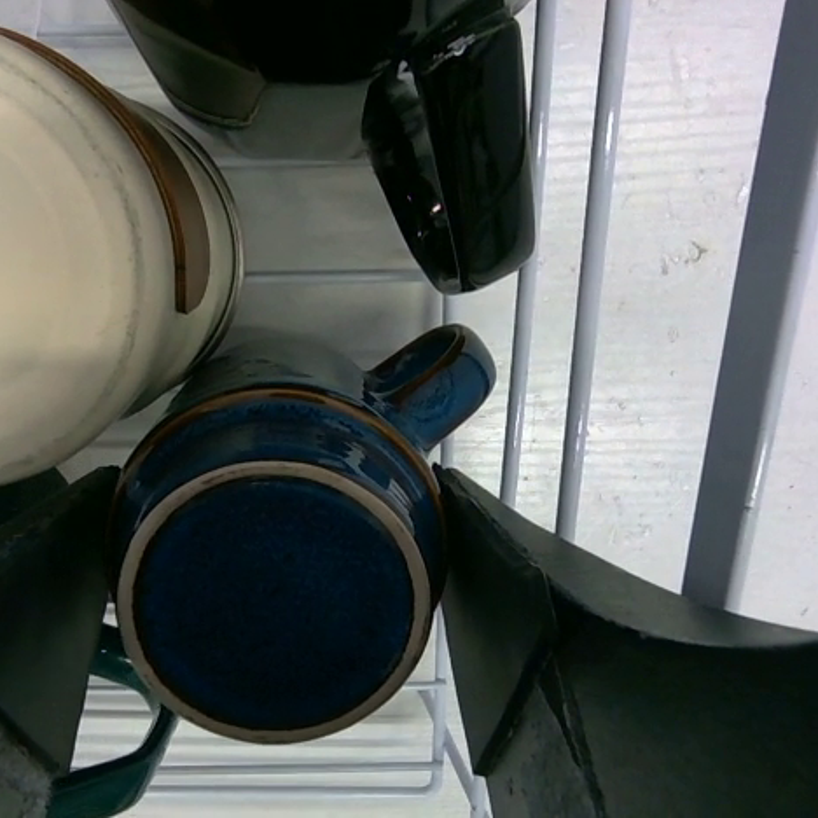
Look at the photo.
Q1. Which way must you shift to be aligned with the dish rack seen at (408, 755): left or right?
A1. Right

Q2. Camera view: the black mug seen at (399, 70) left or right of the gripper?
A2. Right

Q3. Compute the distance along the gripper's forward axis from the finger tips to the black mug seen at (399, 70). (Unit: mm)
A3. Roughly 13 mm

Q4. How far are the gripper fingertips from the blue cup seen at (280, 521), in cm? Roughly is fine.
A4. Roughly 5 cm

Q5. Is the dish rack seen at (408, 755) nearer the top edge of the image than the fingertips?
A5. No

